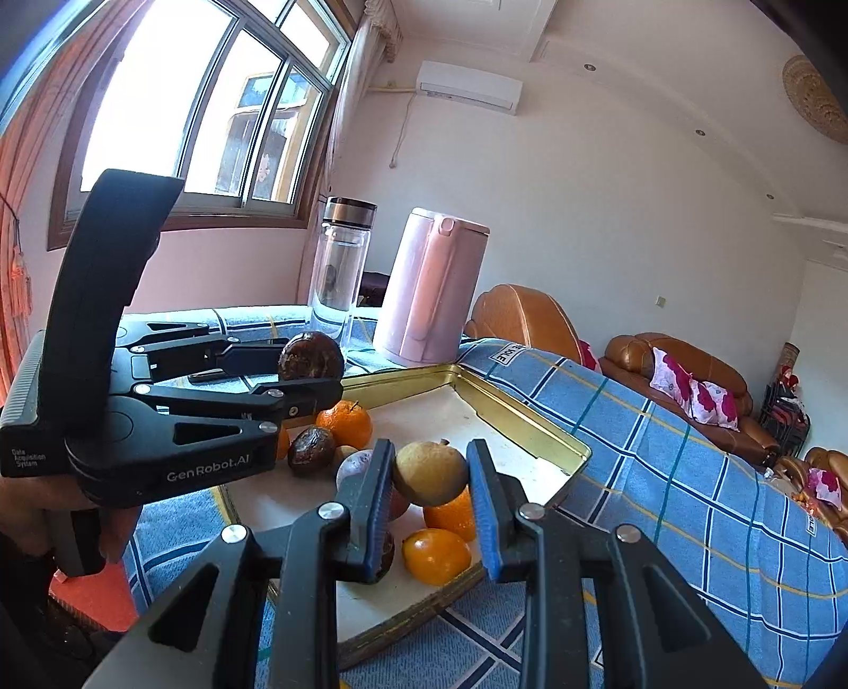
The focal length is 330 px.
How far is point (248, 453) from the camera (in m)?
0.100
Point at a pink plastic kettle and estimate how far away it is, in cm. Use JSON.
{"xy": [440, 254], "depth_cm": 36.6}
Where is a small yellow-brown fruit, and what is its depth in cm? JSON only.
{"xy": [431, 472], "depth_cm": 10.4}
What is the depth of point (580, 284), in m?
2.366
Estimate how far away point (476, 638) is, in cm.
13.7
